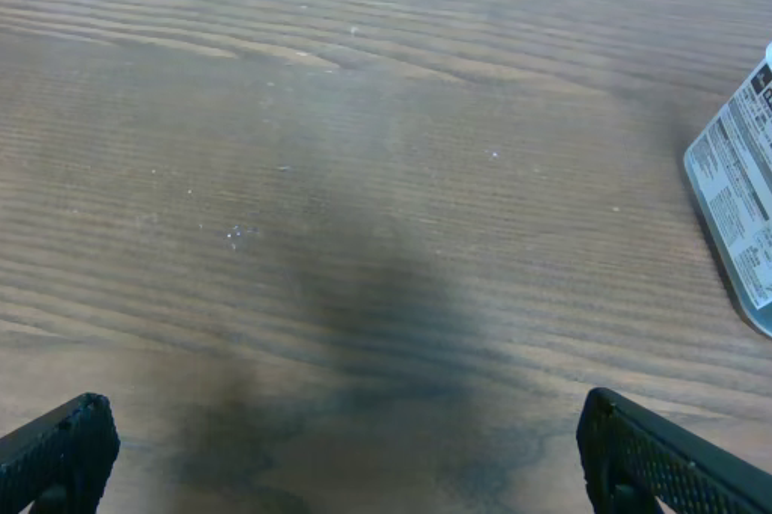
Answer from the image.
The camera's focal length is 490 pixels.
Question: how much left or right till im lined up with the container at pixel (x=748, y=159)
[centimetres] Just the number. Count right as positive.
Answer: 17.8

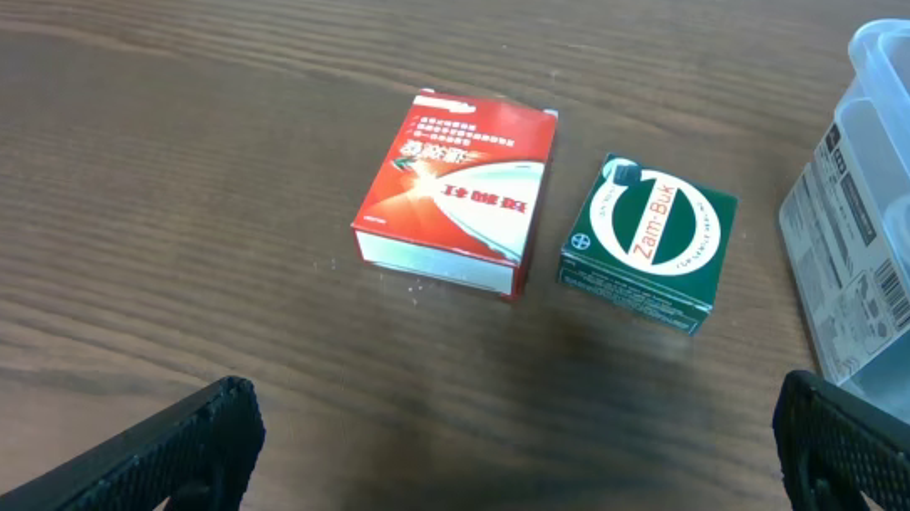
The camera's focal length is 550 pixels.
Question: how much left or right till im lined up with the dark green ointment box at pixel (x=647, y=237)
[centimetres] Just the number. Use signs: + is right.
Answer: 6.0

